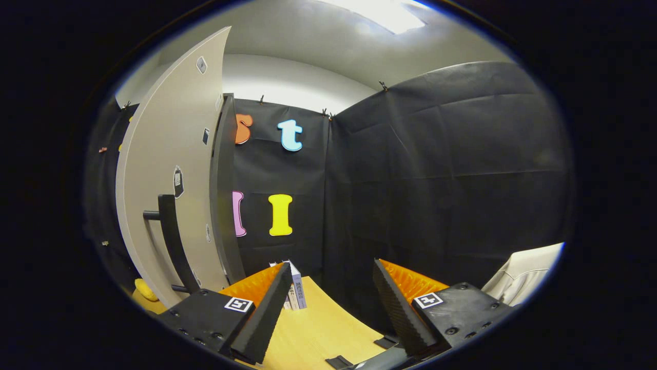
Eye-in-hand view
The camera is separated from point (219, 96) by 298 mm.
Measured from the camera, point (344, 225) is 975 mm away.
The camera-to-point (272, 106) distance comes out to 987 mm.
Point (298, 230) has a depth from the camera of 1054 mm.
